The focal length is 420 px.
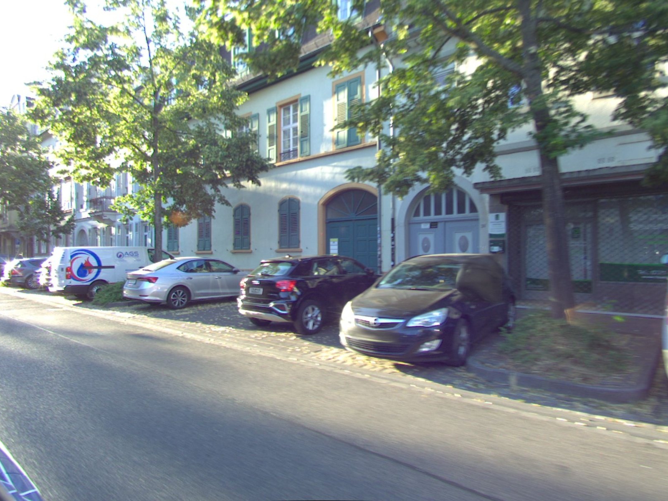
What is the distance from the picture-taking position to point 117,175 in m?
15.8

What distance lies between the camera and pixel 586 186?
10.2 metres

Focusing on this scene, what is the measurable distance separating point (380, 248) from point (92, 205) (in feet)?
86.5

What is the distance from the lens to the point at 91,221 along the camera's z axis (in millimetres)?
29095

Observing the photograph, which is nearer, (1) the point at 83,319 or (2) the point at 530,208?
(1) the point at 83,319

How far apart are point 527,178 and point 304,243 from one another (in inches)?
352

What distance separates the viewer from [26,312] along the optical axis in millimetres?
12189

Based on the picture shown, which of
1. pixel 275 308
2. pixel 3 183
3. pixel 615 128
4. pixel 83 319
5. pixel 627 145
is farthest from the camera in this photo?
pixel 3 183

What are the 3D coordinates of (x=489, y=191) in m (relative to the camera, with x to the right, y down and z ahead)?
(3.84, -1.42, 10.36)

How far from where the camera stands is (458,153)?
938 cm

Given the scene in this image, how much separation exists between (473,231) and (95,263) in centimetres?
1267

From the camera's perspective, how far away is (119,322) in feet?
33.6

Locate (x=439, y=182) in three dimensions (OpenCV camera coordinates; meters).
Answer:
(2.36, -1.48, 9.41)

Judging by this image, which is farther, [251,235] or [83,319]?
[251,235]

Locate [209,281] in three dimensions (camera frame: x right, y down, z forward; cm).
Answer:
(-377, 90, 1256)

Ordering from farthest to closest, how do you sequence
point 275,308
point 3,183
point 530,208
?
point 3,183
point 530,208
point 275,308

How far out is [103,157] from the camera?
43.4 feet

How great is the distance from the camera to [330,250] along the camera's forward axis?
52.6 feet

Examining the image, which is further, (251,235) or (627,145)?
(251,235)

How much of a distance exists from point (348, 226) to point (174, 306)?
6.72 metres

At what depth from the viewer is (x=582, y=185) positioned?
1026cm

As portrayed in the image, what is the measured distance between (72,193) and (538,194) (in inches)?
1398

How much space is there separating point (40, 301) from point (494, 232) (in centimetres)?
1568
